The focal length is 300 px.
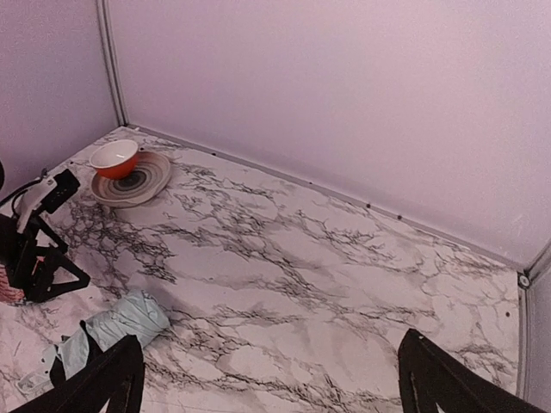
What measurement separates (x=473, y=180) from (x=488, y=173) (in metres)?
0.03

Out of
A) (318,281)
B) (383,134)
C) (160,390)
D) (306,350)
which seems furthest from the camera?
(383,134)

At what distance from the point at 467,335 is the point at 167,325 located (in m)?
0.44

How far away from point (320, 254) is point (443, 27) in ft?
1.38

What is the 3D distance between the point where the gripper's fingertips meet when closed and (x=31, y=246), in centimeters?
29.5

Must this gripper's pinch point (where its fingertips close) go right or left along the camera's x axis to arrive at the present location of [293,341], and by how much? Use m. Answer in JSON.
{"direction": "right", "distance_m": 0.032}

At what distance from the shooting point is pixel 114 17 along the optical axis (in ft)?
2.13

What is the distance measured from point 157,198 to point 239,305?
298mm

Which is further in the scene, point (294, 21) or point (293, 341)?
point (294, 21)

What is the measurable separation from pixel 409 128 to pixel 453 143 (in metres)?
0.08

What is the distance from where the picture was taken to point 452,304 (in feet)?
1.31

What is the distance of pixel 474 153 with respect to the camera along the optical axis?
0.42 metres

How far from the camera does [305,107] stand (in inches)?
21.86

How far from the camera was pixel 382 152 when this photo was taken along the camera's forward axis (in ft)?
1.71

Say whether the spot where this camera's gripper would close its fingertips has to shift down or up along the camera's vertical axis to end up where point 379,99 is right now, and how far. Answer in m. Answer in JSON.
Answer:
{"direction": "up", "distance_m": 0.235}

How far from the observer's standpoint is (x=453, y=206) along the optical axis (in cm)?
49.8

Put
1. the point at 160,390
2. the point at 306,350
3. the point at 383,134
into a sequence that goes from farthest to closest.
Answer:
the point at 383,134 → the point at 306,350 → the point at 160,390

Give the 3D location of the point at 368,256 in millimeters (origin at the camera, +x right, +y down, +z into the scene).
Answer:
(168, 87, 477)

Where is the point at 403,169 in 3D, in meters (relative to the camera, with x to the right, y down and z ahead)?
(0.255, -0.066, 0.520)

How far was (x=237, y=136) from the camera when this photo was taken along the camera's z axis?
27.00 inches

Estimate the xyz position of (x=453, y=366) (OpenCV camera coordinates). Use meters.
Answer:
(0.052, 0.046, 0.064)

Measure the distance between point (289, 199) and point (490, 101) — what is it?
41.4 cm

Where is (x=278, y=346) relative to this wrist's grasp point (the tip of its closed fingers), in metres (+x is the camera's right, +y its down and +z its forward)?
(0.012, 0.134, 0.267)

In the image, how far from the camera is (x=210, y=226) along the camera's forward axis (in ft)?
1.72

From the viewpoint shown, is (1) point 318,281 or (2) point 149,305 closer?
(2) point 149,305

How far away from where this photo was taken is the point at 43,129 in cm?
64.2

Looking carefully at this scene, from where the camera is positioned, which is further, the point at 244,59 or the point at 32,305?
the point at 244,59
